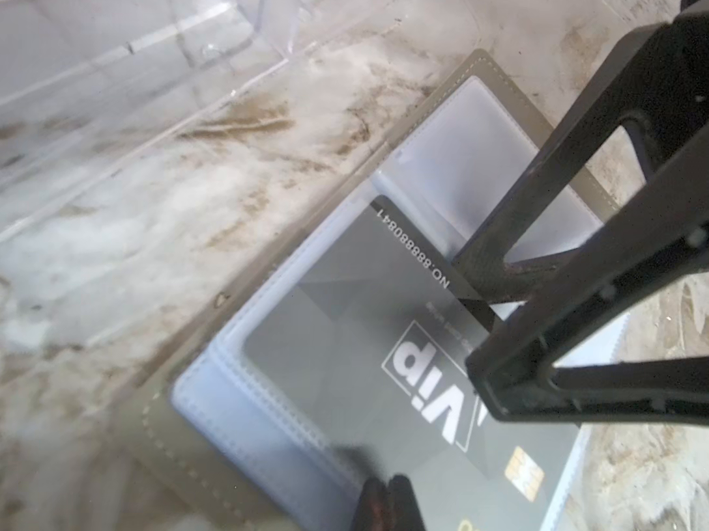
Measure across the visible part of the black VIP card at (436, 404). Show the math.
Physical span ≈ 8.8 cm
Edge pixels: (309, 269), (543, 518)
Span in the image = √((543 - 309)² + (518 - 269)²) = 342 px
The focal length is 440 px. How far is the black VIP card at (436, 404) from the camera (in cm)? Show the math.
Depth = focal length · physical span / span in the image = 440 · 8.8 / 342 = 11.3 cm
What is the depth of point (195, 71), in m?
0.118
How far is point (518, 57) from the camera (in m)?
0.194
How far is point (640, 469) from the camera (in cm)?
14.9
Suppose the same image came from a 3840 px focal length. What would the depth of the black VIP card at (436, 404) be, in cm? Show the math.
Depth = focal length · physical span / span in the image = 3840 · 8.8 / 342 = 98.8 cm
